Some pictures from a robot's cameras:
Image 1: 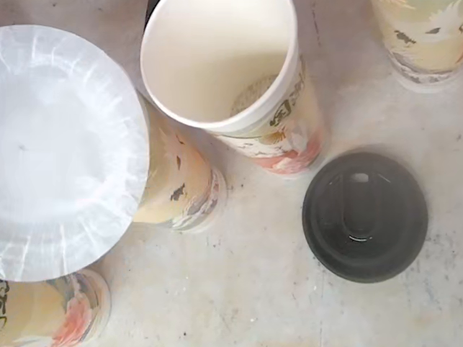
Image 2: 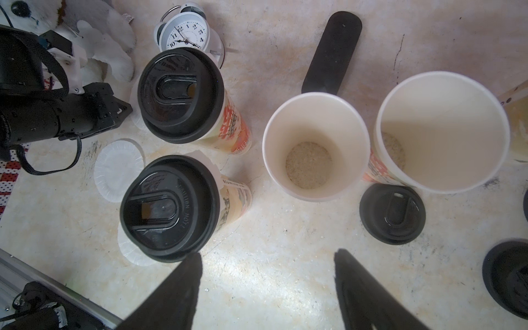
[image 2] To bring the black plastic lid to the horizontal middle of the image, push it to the right.
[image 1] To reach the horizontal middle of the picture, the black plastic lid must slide left.
